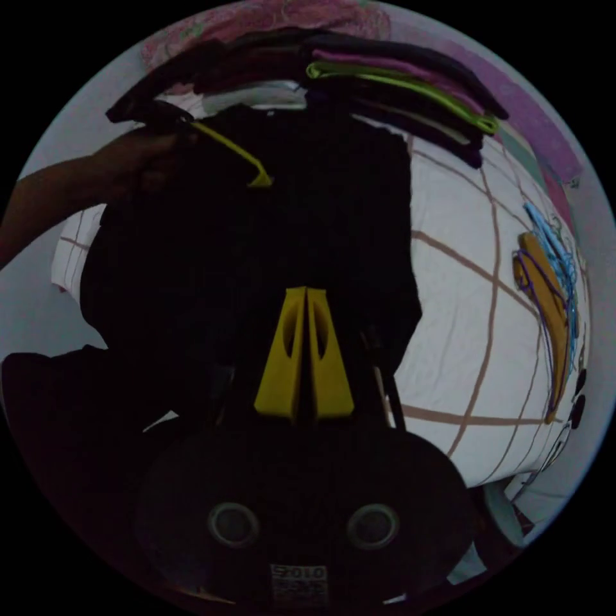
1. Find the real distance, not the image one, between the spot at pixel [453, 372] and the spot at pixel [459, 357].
~0.6 inches
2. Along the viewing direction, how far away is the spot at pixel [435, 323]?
~5.6 inches
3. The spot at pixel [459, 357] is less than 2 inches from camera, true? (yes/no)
no
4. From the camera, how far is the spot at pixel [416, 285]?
~5.9 inches
